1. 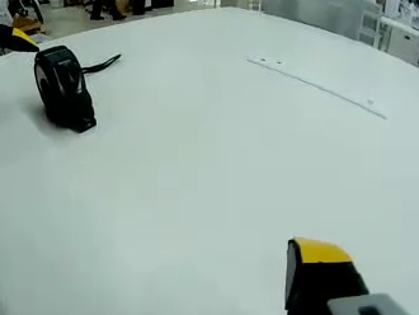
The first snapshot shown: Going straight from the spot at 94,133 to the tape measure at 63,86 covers 6.5 cm.
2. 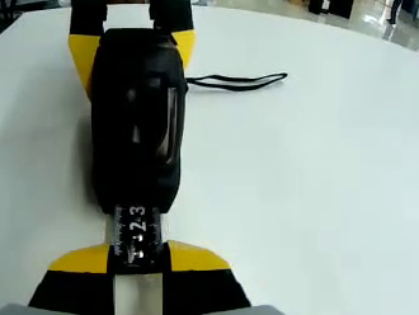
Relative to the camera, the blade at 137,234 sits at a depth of 12.3 cm.
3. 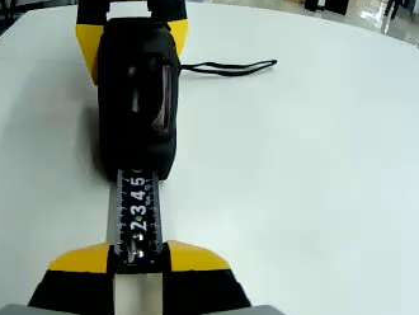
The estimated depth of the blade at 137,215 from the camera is 13.5 cm.
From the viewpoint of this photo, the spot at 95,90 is 22.9 cm away.
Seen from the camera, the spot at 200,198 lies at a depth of 17.1 cm.
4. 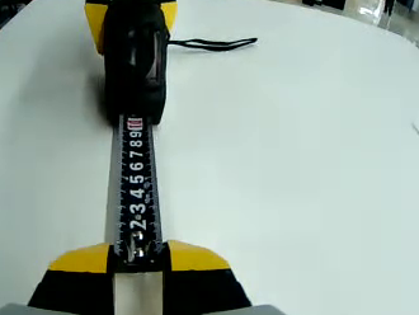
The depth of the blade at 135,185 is 15.1 cm.
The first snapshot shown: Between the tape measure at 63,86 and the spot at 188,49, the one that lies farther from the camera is the spot at 188,49.
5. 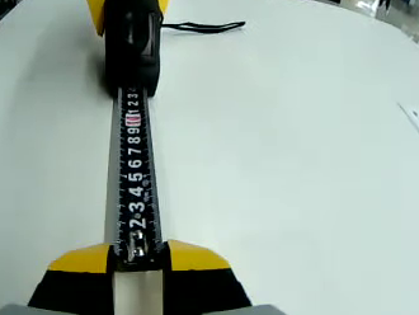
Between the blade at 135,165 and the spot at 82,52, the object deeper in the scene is the spot at 82,52.
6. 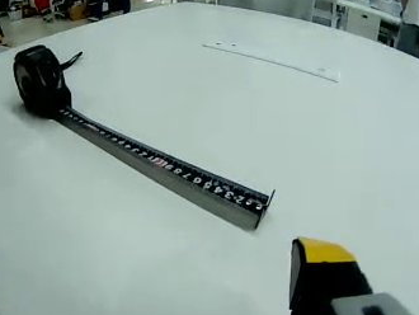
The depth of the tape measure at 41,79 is 26.8 cm.
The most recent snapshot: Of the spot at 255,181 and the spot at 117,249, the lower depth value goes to the spot at 117,249.
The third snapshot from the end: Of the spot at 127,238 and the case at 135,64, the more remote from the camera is the case at 135,64.
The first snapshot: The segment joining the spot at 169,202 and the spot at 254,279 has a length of 9.8 cm.
